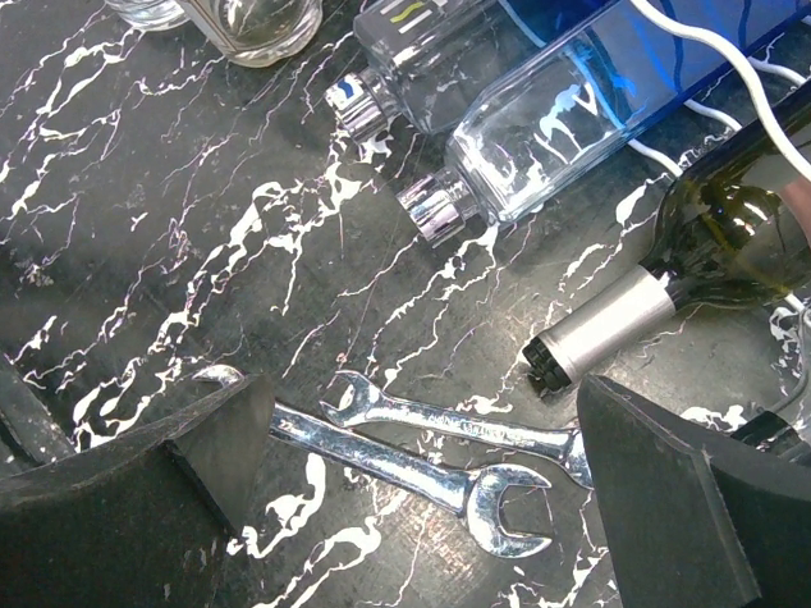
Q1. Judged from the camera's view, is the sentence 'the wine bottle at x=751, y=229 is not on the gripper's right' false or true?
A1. false

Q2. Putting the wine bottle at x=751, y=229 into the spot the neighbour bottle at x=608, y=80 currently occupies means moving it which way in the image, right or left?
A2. left

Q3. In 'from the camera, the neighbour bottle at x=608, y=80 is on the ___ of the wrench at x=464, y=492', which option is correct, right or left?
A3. right

